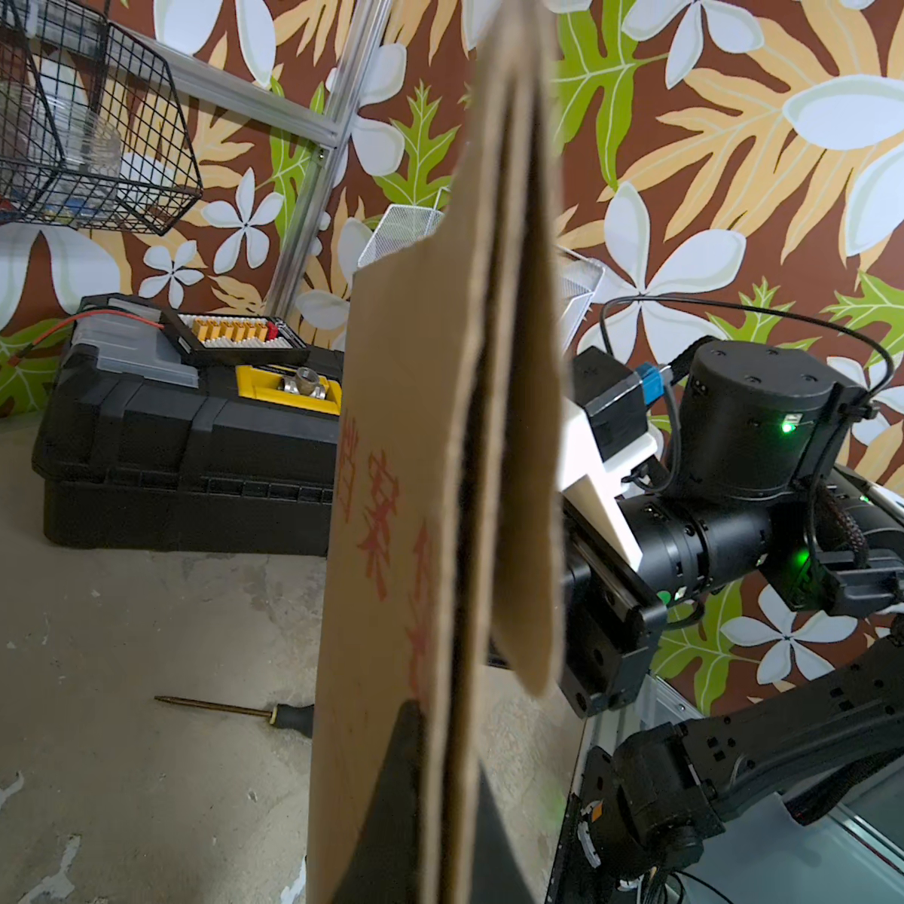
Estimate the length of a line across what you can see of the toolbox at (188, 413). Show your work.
True size ≈ 22.8 cm
Edge pixels: (174, 549), (199, 315)
Apparent size = √((199 - 174)² + (549 - 315)²) = 235 px
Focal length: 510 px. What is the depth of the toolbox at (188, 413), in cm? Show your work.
Distance from the camera = focal length × true size / apparent size = 510 × 22.8 / 235 = 49.5 cm
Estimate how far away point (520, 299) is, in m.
0.076
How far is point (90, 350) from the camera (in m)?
0.435
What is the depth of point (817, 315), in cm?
56.1
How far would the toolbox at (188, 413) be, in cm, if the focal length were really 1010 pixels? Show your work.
Distance from the camera = focal length × true size / apparent size = 1010 × 22.8 / 235 = 98.0 cm
